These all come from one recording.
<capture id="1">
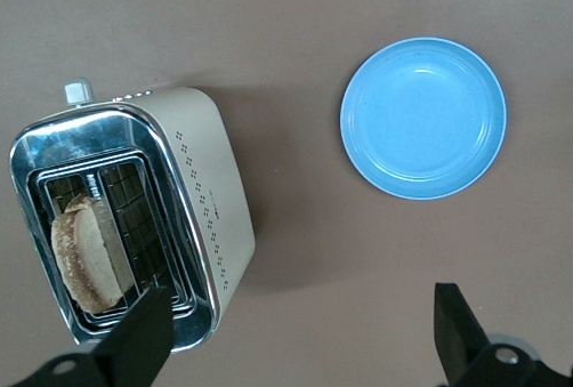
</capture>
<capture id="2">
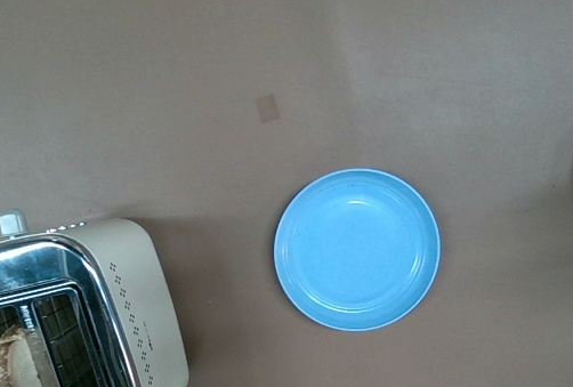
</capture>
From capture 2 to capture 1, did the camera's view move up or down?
Down.

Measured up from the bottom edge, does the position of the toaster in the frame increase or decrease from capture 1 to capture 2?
Decrease.

